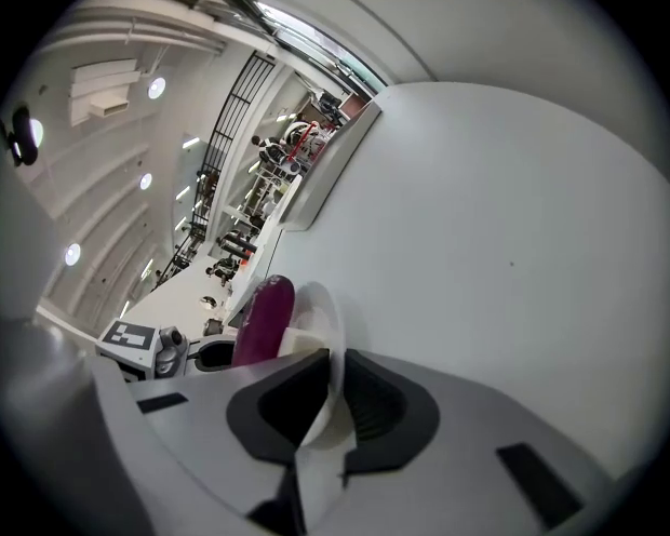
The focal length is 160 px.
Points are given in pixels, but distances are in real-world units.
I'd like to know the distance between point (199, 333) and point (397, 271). 196.2 inches
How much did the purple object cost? Can't tell from the photo.
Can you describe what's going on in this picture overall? A wide-angle view looks along a gripper with black fingertips that is holding a thin, pale, round-edged item over a plain white surface. A purple object sits just beyond the fingertips. Behind it is a large, bright indoor space with round ceiling lights, a railing and cluttered equipment.
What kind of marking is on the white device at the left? A blocky black-and-white square pattern.
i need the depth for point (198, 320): 135.5 inches
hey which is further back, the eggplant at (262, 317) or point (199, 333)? Point (199, 333)
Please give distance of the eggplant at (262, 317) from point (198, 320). 197.5 inches
